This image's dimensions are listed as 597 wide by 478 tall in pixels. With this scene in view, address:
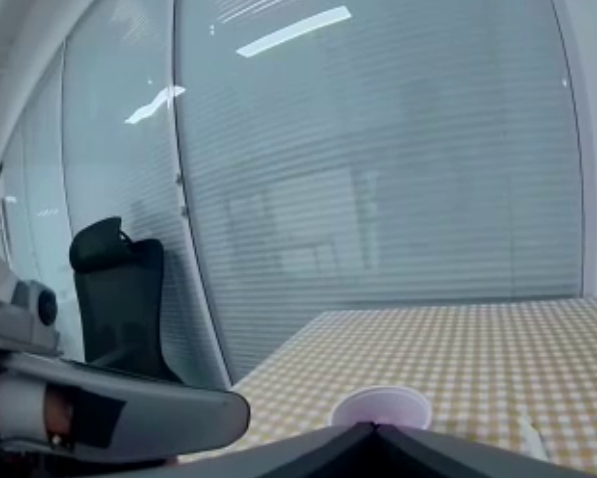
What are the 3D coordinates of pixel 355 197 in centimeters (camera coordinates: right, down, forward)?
(12.9, -9.9, 67.5)

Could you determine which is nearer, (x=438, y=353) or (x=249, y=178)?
(x=438, y=353)

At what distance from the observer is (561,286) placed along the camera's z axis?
0.44 metres

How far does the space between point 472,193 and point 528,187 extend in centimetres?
11.7

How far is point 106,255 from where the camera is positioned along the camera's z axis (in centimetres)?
104.3

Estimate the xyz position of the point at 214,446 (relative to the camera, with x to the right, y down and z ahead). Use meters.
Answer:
(-0.041, 0.086, 0.109)

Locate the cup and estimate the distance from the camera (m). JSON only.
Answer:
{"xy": [384, 413], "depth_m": 0.197}

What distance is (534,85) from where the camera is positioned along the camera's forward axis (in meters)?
0.44

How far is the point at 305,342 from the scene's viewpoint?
1.714 feet

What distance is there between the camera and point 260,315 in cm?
87.1

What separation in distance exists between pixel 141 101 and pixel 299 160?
0.76 metres

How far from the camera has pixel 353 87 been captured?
2.125ft

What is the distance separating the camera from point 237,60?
816 mm

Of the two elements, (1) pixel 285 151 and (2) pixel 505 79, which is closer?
(2) pixel 505 79

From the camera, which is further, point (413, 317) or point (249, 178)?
point (249, 178)

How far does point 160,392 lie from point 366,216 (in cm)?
61.1

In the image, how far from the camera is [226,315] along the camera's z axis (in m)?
0.95

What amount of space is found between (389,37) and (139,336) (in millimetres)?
1159
